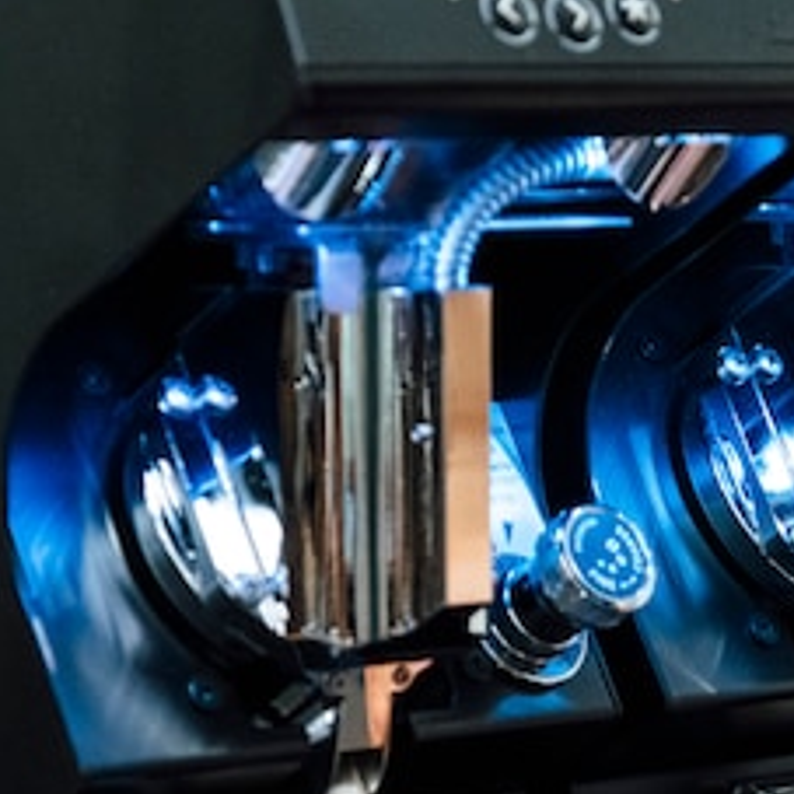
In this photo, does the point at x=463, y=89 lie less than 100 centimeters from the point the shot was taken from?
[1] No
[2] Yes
1
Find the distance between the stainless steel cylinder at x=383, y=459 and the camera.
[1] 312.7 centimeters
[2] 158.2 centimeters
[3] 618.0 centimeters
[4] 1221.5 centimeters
2
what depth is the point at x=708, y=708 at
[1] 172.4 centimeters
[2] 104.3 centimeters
1
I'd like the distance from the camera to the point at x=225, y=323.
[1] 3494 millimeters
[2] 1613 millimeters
2
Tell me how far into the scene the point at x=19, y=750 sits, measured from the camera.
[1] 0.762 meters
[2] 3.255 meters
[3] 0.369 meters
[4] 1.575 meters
4
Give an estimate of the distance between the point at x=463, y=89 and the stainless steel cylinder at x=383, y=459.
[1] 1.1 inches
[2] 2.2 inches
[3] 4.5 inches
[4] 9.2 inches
3
